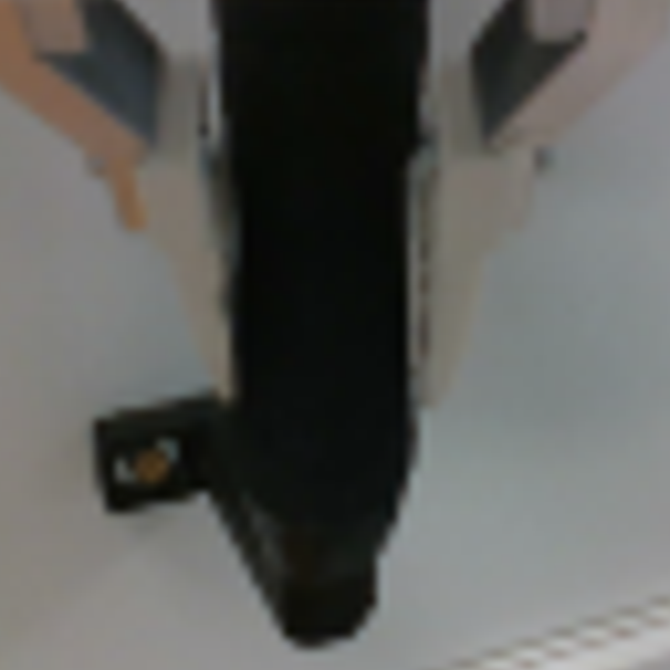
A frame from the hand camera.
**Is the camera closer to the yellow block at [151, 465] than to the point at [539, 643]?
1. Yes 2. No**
1. Yes

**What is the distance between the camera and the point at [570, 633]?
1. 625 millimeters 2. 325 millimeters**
2. 325 millimeters

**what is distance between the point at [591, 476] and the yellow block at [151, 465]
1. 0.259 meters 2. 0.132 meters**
2. 0.132 meters

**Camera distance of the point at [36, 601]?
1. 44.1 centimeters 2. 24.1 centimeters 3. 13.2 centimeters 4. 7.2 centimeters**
2. 24.1 centimeters

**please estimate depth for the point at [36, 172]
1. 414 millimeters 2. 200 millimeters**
2. 200 millimeters

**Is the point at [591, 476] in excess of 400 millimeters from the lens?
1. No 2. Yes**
1. No

